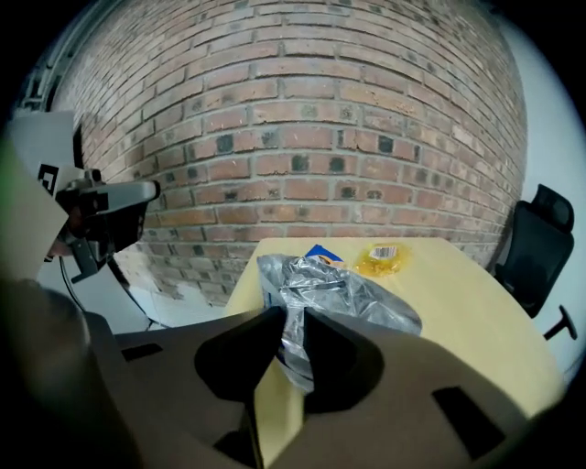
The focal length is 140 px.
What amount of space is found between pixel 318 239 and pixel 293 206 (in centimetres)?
10.8

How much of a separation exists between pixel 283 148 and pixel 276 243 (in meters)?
0.226

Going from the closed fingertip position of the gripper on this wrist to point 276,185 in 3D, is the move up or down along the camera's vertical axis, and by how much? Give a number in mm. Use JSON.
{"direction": "up", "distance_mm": 179}

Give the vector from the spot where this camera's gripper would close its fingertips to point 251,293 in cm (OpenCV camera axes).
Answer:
(-5.9, 3.4, 9.9)

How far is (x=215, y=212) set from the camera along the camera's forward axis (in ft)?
1.146

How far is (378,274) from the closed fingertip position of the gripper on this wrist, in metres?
0.212

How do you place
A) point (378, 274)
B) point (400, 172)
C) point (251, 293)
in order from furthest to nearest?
point (400, 172) > point (378, 274) > point (251, 293)

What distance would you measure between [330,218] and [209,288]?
1.749ft

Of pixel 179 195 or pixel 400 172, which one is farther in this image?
pixel 179 195

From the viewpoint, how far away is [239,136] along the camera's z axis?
25.9 cm

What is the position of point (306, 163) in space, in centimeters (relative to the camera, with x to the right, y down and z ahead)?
(3.0, -17.0, 28.8)

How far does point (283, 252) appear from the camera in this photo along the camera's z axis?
12.48 inches

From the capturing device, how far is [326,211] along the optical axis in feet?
1.115

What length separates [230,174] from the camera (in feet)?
0.989

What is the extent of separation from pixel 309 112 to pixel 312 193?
185 mm

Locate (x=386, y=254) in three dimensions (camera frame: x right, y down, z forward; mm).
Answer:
(164, 27, 213)

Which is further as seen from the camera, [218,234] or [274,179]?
[218,234]

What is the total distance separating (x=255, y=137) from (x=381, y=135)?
28.9cm

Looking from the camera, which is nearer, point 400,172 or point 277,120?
point 277,120

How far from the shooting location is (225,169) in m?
0.296

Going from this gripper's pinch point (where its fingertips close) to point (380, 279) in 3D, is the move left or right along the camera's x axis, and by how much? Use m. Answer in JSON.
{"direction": "right", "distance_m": 0.179}

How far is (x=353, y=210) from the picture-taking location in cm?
33.6

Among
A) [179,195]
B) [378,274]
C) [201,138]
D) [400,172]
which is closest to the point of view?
[378,274]

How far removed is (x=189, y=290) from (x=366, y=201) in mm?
763

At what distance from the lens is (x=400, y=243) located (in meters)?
0.339

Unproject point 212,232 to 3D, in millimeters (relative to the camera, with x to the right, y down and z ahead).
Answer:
(-238, -19, 377)

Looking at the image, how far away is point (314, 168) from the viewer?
292 millimetres
